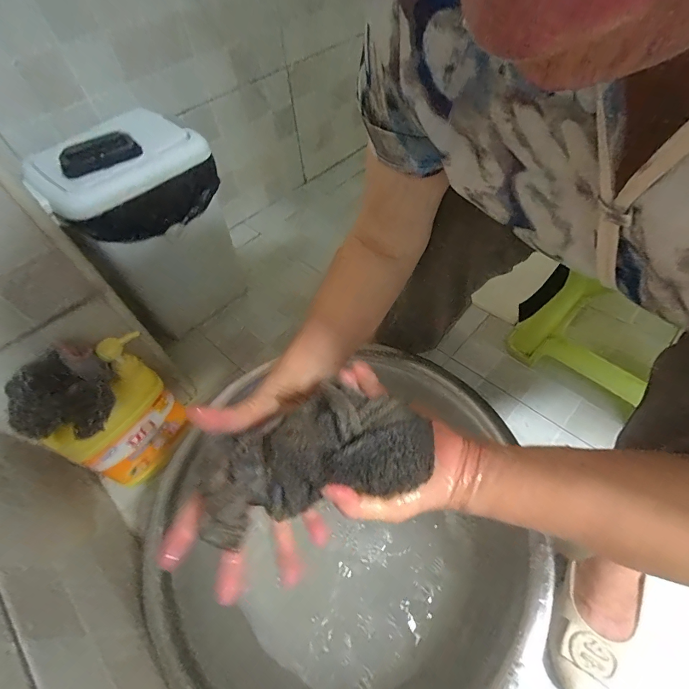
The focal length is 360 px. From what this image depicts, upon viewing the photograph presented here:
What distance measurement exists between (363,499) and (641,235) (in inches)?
9.02

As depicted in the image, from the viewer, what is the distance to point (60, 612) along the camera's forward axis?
1.114 feet

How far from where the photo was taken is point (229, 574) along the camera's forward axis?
278 mm

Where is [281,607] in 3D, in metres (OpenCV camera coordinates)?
(-0.079, 0.332, 0.456)

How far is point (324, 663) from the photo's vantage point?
16.43 inches

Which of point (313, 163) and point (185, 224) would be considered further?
point (313, 163)

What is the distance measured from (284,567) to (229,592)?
1.70 inches

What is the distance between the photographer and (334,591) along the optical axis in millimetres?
463

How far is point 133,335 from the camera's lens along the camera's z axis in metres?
0.48

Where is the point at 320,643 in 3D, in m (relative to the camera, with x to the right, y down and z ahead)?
(-0.028, 0.356, 0.430)

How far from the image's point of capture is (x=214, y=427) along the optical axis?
28.4 cm

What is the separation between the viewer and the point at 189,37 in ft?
2.30

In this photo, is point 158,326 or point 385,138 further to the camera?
point 158,326

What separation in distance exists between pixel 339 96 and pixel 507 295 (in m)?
0.72

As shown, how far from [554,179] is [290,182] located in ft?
3.17

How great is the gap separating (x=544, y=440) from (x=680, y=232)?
0.53m

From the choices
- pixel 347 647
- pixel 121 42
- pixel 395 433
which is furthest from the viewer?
pixel 121 42

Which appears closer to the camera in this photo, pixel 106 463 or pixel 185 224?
pixel 106 463

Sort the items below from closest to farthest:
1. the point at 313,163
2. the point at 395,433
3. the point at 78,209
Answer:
the point at 395,433, the point at 78,209, the point at 313,163

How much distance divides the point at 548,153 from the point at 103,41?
0.73 metres

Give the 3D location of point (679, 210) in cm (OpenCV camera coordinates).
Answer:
(16.3, -6.5, 17.6)

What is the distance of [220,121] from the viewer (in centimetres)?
82.9

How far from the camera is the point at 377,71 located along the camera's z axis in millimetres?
251
